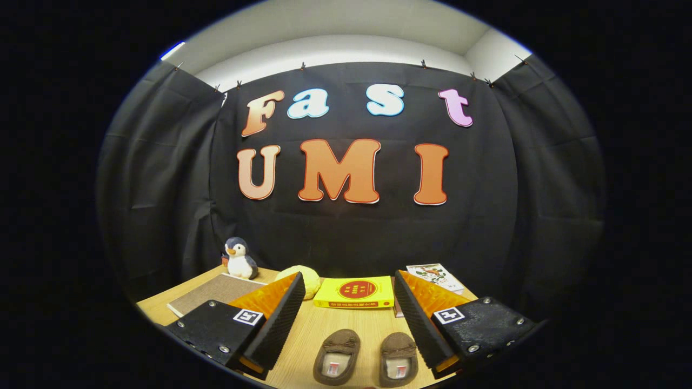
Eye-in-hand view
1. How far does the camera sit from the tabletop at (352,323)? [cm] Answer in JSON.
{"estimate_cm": 38.9}
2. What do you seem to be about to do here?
I seem to be about to handle the pair of brown shoes on the table with my gripper.
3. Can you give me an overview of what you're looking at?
I'm looking at a wooden table with a pair of brown shoes, a yellow book or box, a rounded yellow object and a penguin plush toy on it. Black curtains hang behind the table, with large colorful letters spelling "Fast UMI". My two gripper fingers, with orange inner parts, reach in from either side.
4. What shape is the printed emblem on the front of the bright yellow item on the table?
It is roughly oval.
